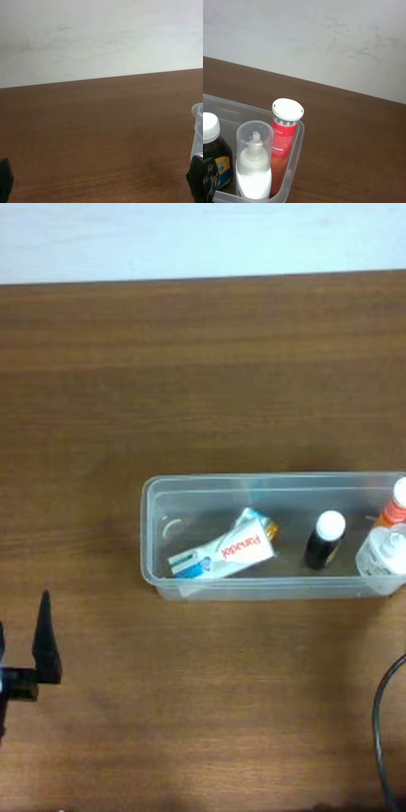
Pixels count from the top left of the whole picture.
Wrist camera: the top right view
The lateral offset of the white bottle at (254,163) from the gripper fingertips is 5 cm left.
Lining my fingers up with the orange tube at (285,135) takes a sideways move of 2 cm left.
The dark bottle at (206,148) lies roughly 15 cm from the fingertips.
